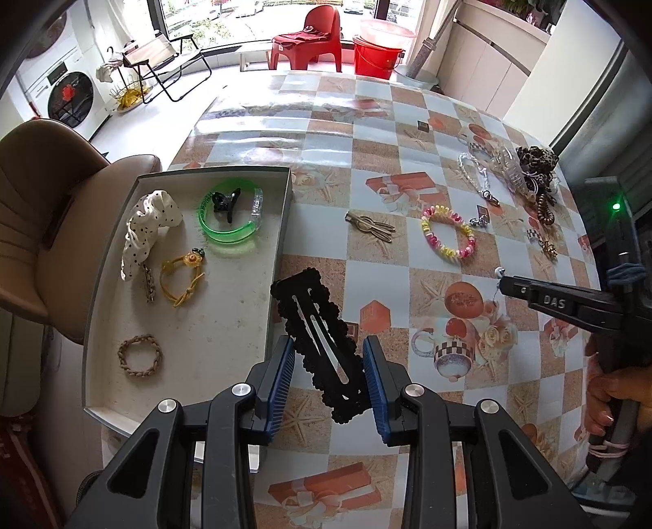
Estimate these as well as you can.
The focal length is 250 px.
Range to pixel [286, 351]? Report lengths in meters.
0.11m.

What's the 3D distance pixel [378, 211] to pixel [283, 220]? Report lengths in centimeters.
11cm.

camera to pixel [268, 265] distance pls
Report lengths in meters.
0.24m.

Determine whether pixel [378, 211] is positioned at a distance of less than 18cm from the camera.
No.

